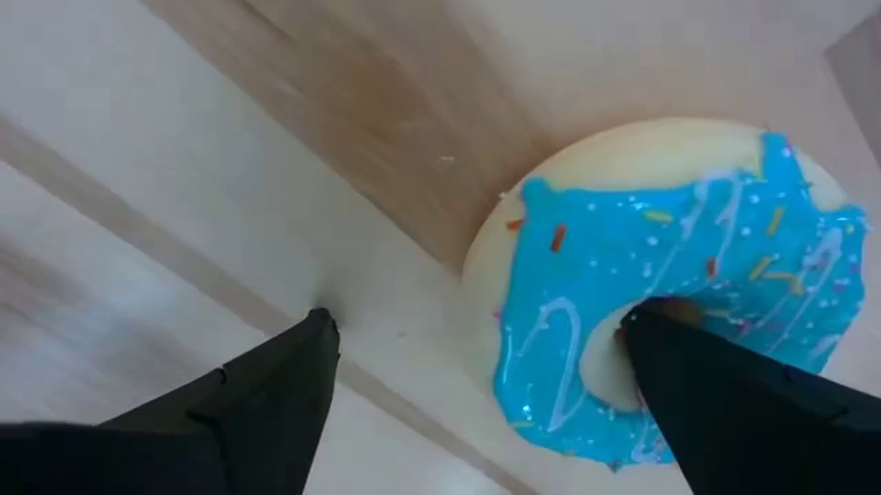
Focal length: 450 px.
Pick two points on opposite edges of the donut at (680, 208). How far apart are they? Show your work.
Actual size ≈ 7.5 cm
Edge pixels: (492, 382), (830, 175)
Size in pixels = √((830 - 492)² + (382 - 175)²) = 396 px
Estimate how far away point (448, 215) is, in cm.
10.0
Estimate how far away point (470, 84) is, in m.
0.09
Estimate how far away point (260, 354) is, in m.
0.08
